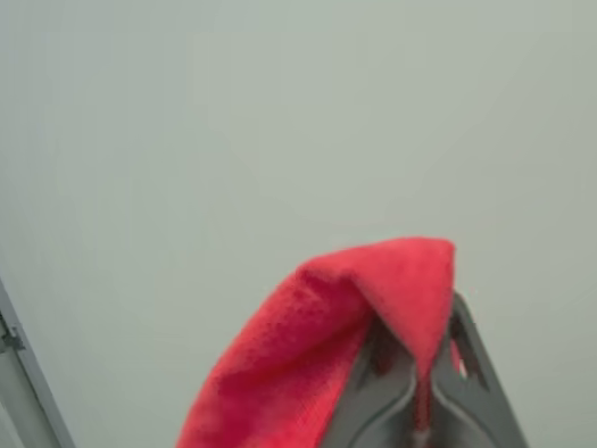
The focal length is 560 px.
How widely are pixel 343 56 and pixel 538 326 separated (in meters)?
0.325

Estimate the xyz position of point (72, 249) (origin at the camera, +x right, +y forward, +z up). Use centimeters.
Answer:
(-26.8, 72.6, -3.3)

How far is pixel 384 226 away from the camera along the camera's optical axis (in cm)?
55.9

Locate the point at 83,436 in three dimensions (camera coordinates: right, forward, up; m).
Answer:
(-0.297, 0.807, -0.297)

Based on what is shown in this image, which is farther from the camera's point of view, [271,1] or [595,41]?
[271,1]

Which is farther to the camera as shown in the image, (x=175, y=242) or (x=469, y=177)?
(x=175, y=242)

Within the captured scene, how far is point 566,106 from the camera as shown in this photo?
464 millimetres

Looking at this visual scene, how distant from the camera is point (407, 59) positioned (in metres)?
0.511

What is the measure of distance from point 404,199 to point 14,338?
1.821 feet

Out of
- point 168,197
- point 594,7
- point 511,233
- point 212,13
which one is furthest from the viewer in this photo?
point 168,197

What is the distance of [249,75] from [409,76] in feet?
0.529

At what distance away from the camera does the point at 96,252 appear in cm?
71.3

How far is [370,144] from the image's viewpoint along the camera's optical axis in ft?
1.789

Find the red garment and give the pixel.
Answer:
(245, 431)

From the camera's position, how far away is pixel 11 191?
741mm

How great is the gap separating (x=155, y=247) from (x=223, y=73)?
21.7 cm

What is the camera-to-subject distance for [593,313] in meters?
0.493

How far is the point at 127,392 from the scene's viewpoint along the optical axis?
753 millimetres
